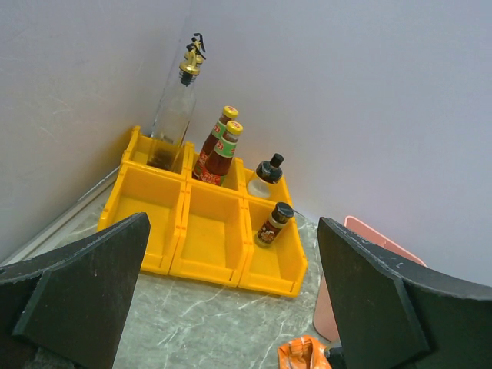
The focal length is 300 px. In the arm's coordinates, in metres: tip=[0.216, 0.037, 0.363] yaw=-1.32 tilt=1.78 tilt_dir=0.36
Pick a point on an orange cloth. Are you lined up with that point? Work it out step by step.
Orange cloth: at (303, 353)
Where the gripper would land if it went straight down: below the picture
Gap right in the picture ~ 0.253 m
Gap up in the picture ~ 0.110 m
Picture right, in the arm's axes = (cos(yaw), sin(yaw)) = (cos(-1.32), sin(-1.32)) = (0.248, -0.969)
Picture up, in the arm's axes = (-sin(yaw), cos(yaw)) = (0.969, 0.248)
Move = gap right * picture right + gap up * picture up = 0.253 * (0.248, -0.969) + 0.110 * (0.969, 0.248) = (0.169, -0.218) m
Goal = tip + move = (0.216, 0.037) + (0.169, -0.218) = (0.385, -0.181) m
Distance to move = sqrt(0.169**2 + (-0.218)**2) = 0.276 m
Lined up (within 0.02 m)? 0.276 >= 0.02, so no
